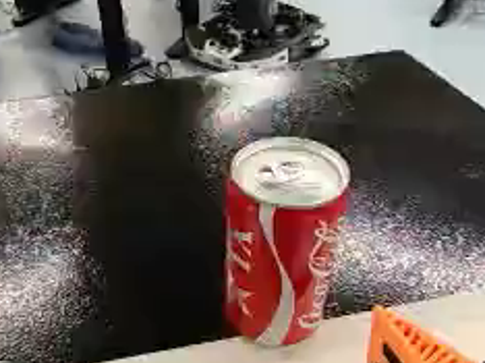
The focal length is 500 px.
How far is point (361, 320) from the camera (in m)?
0.285
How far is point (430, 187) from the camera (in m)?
0.378
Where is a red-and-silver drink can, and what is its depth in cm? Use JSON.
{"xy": [287, 247], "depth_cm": 22.7}
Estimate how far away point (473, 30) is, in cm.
269.7
